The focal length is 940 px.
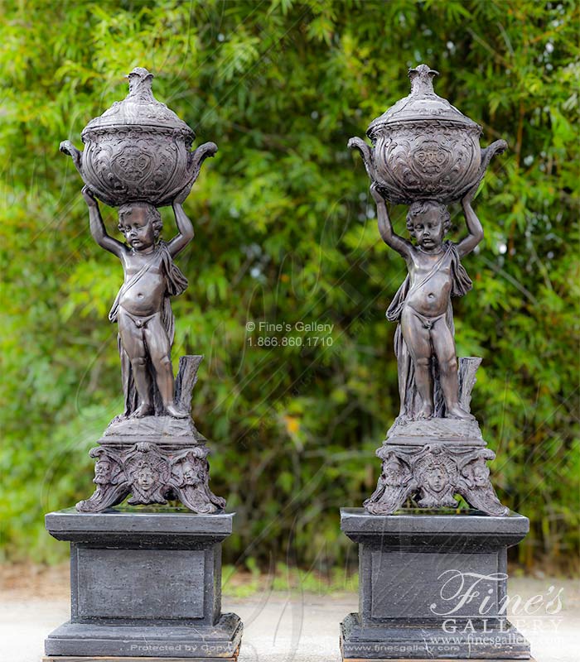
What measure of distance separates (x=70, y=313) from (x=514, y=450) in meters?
3.32

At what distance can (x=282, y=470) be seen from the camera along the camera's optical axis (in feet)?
24.0

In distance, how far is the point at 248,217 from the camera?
6656 millimetres

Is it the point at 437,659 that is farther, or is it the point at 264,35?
the point at 264,35

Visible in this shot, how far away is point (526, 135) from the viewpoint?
269 inches

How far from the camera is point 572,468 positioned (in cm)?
682

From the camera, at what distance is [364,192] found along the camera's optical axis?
7.01 m

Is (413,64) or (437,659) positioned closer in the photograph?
(437,659)

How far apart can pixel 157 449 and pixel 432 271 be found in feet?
5.18

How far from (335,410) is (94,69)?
3.14 metres

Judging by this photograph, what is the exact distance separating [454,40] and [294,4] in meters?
1.19

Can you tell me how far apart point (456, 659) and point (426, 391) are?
4.07 ft

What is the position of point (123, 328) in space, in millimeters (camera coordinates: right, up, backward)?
(-816, 10, -4613)

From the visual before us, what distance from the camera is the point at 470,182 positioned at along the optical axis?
4.61 metres

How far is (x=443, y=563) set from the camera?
172 inches

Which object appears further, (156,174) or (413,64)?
(413,64)

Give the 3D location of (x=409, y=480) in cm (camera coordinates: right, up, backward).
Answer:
(56, -70, -443)

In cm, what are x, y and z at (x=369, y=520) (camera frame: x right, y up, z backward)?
(37, -87, -431)

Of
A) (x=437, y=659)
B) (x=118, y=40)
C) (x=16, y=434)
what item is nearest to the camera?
(x=437, y=659)

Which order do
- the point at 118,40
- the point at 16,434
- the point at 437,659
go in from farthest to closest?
1. the point at 16,434
2. the point at 118,40
3. the point at 437,659

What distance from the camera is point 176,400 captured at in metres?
4.68

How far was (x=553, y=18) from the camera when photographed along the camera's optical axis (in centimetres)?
651

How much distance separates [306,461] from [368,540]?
3.00 metres
